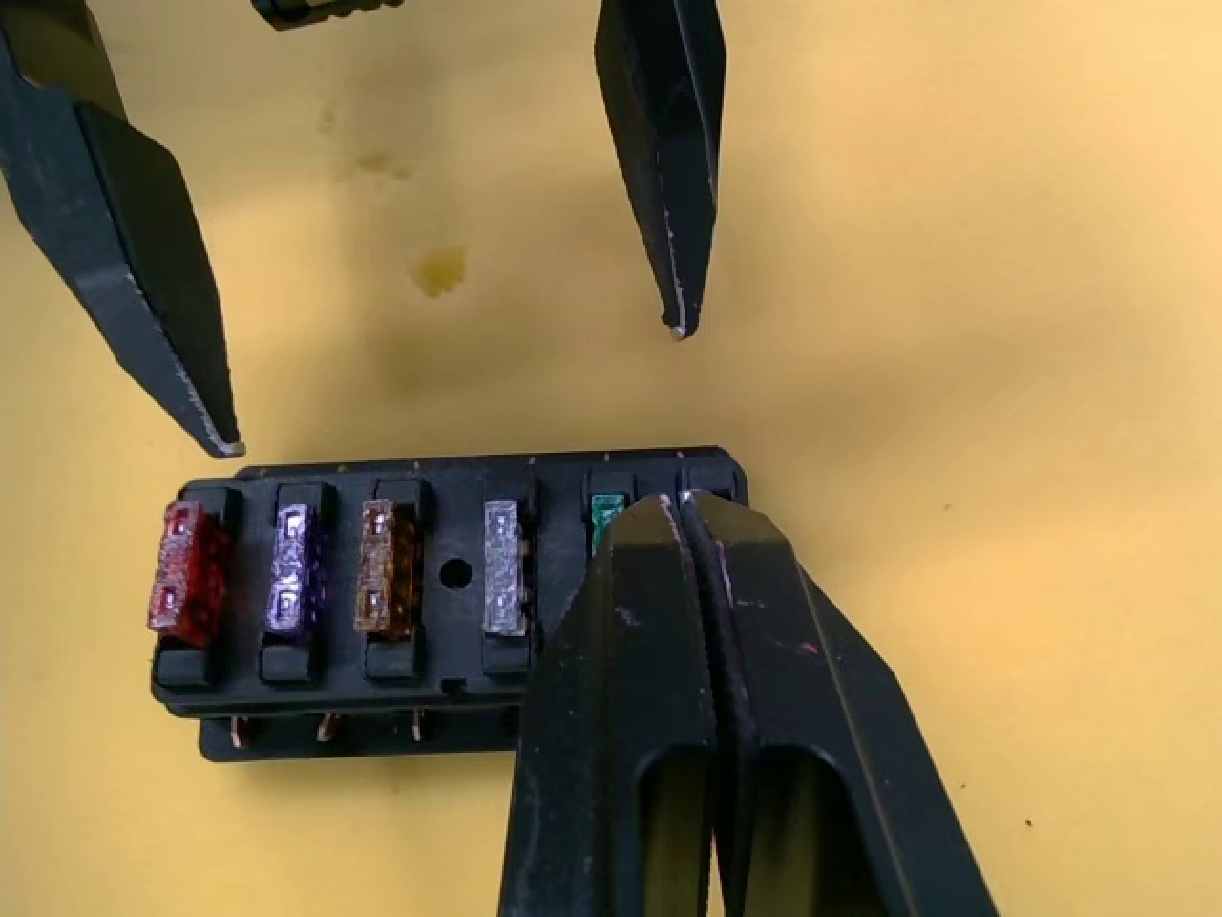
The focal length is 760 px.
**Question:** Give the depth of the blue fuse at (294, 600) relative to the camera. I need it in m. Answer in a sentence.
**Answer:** Seen from the camera, the blue fuse at (294, 600) lies at a depth of 0.105 m.

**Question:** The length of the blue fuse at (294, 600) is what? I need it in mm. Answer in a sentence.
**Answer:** The actual length of the blue fuse at (294, 600) is close to 19 mm.

